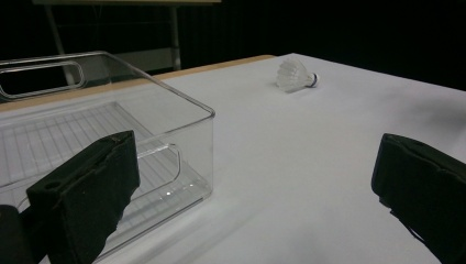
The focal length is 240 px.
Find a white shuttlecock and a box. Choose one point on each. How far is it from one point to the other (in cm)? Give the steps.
White shuttlecock: at (295, 79), depth ~ 43.1 cm
Box: at (78, 97), depth ~ 35.0 cm
Difference across the image ~ 34.3 cm
Depth difference = 43.1 - 35.0 = 8.1 cm
Straight-line distance = sqrt(difference across the image**2 + depth difference**2) = sqrt(34.3**2 + 8.1**2) = 35.2 cm
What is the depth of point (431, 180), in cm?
6.8
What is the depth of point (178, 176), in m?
0.172
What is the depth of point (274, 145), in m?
0.282
